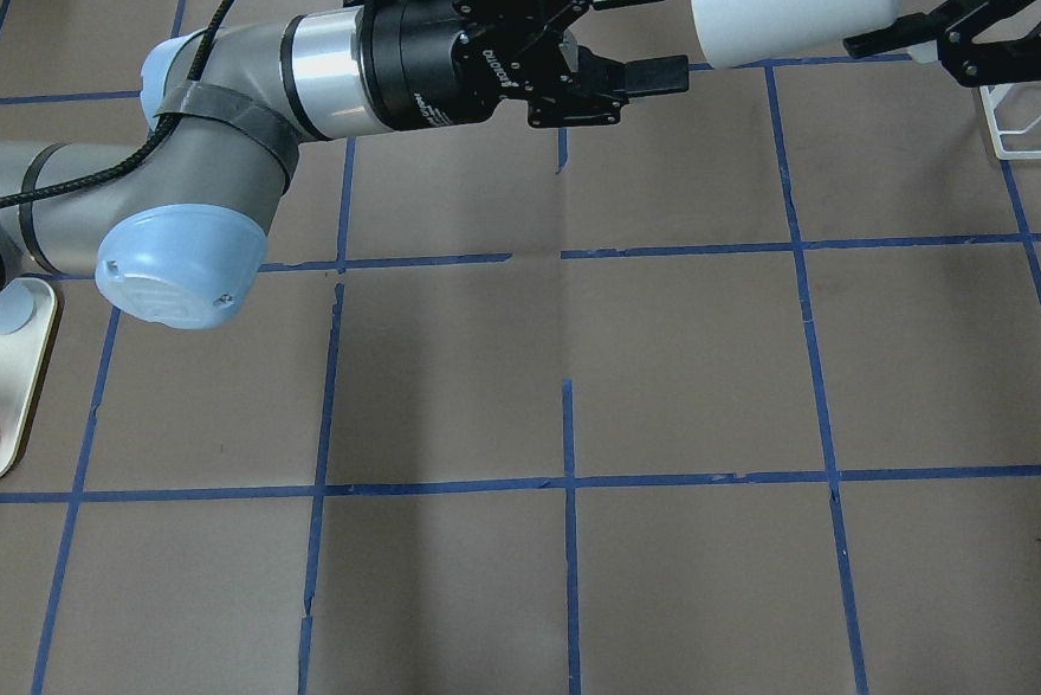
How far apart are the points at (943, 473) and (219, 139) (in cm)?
68.7
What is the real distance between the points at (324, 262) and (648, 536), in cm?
44.2
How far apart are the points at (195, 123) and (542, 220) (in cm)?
48.9
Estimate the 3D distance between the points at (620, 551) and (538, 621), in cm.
9.5
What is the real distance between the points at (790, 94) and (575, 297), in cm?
35.2
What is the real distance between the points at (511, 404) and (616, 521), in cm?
15.1
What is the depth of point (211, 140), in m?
0.448
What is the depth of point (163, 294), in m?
0.428
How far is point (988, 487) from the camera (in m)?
0.765
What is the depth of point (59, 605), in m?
0.767
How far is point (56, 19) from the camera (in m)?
1.059
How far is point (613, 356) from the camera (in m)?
0.833
